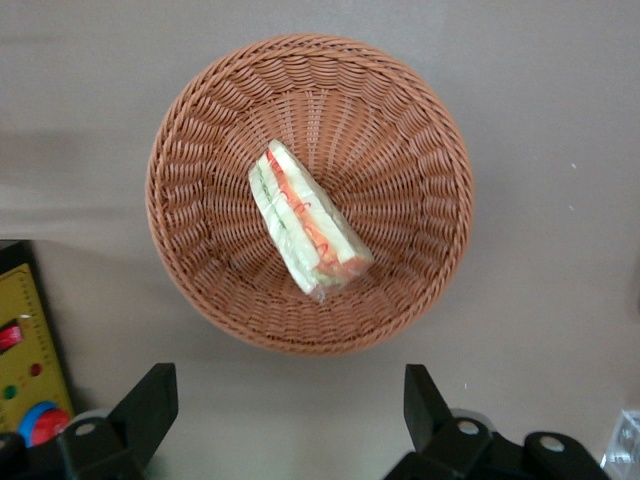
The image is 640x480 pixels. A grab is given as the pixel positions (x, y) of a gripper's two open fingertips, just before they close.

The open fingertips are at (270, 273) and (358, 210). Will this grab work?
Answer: Yes

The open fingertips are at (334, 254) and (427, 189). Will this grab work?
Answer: No

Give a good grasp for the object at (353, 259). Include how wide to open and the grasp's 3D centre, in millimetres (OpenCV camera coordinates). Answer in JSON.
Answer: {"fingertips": [[274, 277], [352, 205]], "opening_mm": 86, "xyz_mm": [-8, -2, 302]}

